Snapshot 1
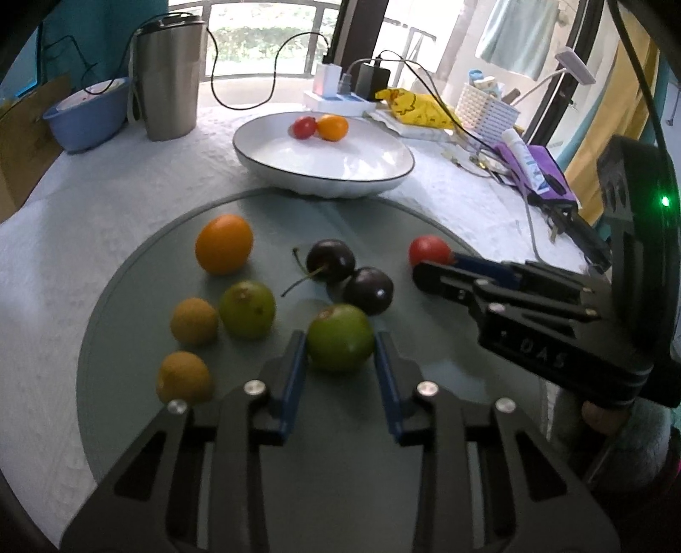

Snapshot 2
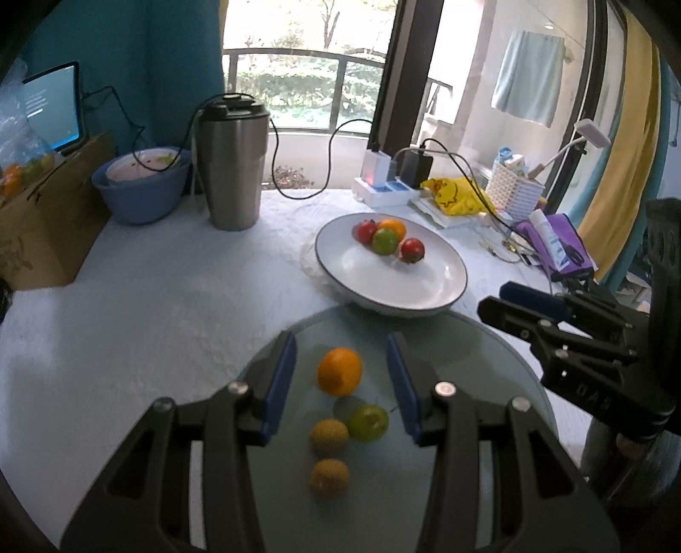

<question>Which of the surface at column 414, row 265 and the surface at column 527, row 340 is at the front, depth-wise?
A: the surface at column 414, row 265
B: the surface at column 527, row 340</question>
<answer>B: the surface at column 527, row 340</answer>
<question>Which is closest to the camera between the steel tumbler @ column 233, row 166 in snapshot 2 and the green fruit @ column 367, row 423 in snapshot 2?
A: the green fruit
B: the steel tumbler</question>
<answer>A: the green fruit</answer>
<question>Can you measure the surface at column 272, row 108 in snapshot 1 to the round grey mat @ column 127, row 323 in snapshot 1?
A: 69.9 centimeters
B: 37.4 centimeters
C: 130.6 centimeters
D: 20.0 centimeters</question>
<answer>B: 37.4 centimeters</answer>
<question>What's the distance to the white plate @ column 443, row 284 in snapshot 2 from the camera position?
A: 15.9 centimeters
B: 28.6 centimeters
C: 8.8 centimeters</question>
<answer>B: 28.6 centimeters</answer>
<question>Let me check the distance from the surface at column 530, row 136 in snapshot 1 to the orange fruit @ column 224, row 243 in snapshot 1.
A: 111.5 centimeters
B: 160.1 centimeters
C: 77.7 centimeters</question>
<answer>A: 111.5 centimeters</answer>
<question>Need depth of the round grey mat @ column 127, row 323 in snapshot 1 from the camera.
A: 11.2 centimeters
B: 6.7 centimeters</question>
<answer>A: 11.2 centimeters</answer>
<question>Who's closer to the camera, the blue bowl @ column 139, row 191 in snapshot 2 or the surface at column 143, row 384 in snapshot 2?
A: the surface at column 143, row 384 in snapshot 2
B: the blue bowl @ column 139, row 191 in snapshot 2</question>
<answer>A: the surface at column 143, row 384 in snapshot 2</answer>
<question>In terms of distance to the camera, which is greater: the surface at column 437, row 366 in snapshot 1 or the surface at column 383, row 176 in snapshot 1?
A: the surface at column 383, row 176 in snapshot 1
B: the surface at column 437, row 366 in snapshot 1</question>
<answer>A: the surface at column 383, row 176 in snapshot 1</answer>
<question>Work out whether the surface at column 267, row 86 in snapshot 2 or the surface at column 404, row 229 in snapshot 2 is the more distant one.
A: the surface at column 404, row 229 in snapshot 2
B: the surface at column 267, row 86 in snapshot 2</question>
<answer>B: the surface at column 267, row 86 in snapshot 2</answer>
